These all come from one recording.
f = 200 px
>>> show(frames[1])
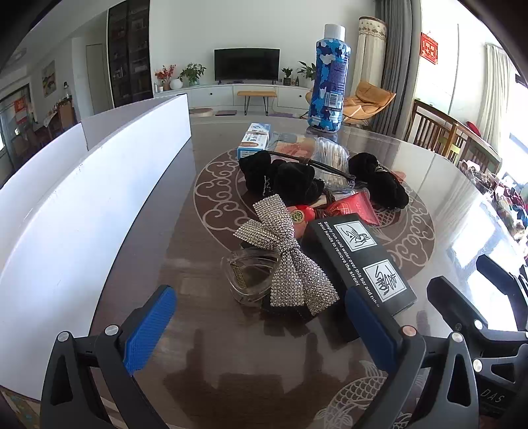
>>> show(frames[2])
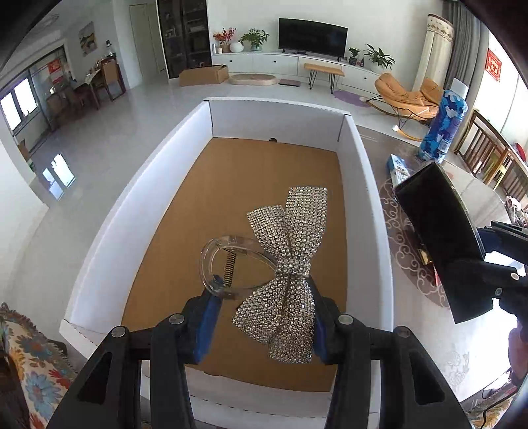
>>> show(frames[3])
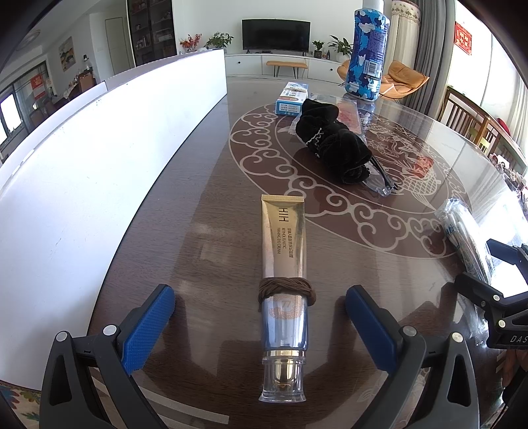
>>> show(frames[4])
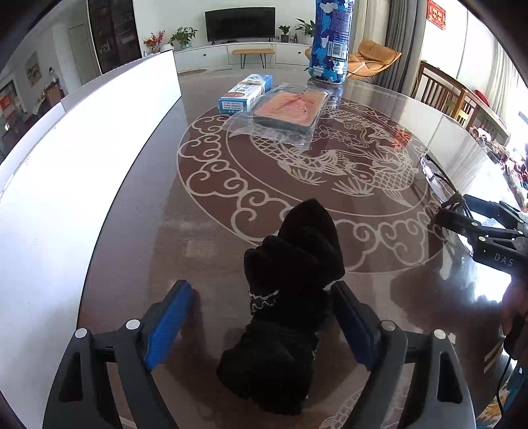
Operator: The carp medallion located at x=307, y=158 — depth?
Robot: 0.191m.
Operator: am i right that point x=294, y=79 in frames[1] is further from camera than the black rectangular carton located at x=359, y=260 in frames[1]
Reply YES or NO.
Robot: YES.
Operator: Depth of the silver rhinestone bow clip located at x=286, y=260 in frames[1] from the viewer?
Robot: 0.125m.
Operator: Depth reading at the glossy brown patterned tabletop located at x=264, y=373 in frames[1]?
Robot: 0.115m.
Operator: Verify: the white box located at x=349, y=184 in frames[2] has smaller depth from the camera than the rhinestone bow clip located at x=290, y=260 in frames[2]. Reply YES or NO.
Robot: NO.
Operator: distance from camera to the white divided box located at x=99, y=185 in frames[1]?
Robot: 0.135m.
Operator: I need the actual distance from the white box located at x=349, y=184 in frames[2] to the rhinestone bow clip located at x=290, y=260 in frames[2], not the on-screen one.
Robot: 0.267m.
